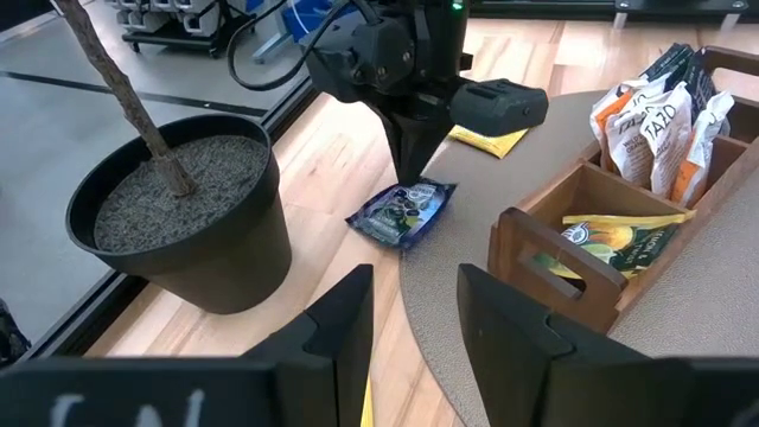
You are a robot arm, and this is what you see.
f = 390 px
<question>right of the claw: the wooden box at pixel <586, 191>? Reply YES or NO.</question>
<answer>YES.</answer>
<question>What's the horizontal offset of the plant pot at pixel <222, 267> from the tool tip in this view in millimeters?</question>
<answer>102 millimeters left.</answer>
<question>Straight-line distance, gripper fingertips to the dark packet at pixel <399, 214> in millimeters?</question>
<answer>196 millimeters.</answer>
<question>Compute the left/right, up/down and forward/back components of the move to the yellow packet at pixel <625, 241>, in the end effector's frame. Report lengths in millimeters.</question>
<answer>129 millimeters right, 32 millimeters down, 105 millimeters forward.</answer>
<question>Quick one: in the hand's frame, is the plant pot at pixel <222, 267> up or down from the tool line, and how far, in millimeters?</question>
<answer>47 millimeters down.</answer>
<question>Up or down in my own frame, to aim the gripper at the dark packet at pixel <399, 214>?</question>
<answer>Down.</answer>
